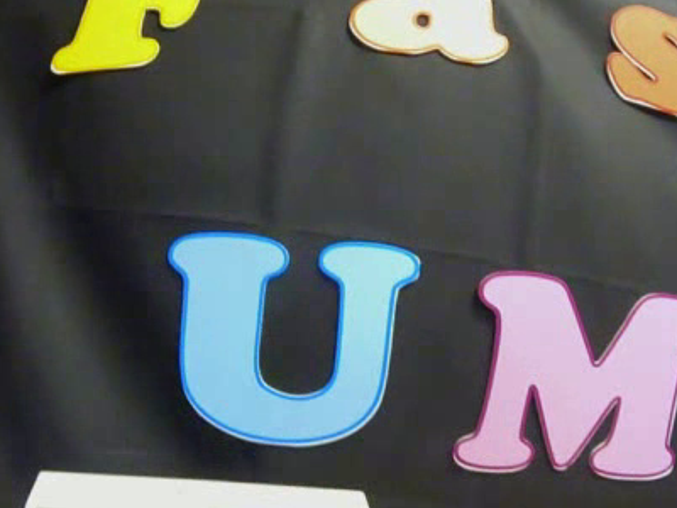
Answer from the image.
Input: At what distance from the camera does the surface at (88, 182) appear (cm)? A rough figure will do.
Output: Approximately 74 cm
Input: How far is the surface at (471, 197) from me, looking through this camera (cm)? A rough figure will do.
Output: Approximately 71 cm
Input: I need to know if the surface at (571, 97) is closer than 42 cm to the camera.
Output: No
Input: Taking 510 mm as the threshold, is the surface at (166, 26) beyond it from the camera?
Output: Yes
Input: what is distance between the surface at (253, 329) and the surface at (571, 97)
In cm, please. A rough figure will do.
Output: Approximately 59 cm
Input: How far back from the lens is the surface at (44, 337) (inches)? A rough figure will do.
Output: Approximately 27 in
